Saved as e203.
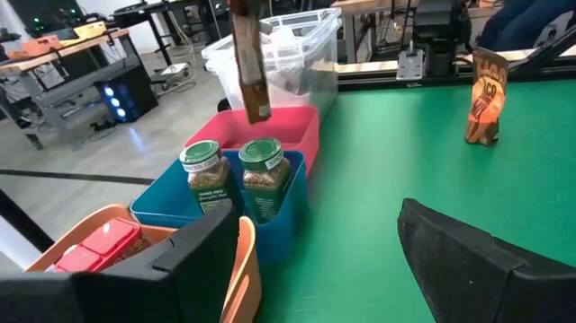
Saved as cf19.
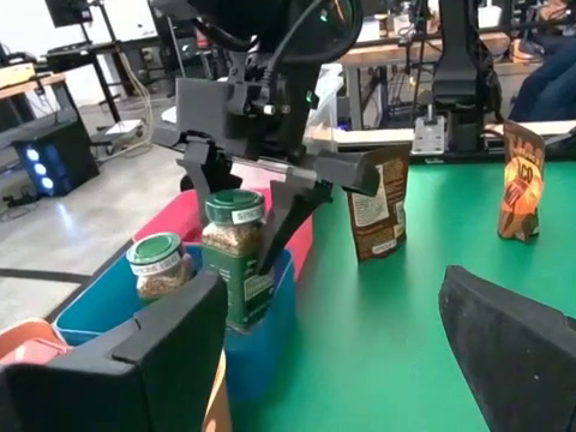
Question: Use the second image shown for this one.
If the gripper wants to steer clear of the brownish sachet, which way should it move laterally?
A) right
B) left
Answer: B

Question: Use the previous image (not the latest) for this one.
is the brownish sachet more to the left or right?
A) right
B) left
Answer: A

